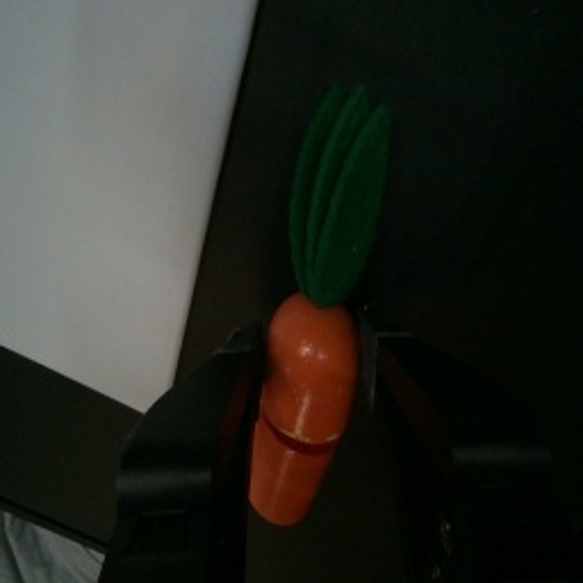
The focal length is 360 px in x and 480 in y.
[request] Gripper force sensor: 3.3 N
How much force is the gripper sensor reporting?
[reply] The gripper force sensor reads 3.3 N.
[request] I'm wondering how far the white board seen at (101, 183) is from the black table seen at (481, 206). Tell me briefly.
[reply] Just about 14.4 centimeters.
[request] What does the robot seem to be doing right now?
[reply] Gripping a toy vegetable
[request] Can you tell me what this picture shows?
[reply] A black gripper is closing around an orange toy carrot with green felt-like leaves over a dark surface, with a flat white object at the upper left.
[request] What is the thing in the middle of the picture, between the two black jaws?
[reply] A toy carrot
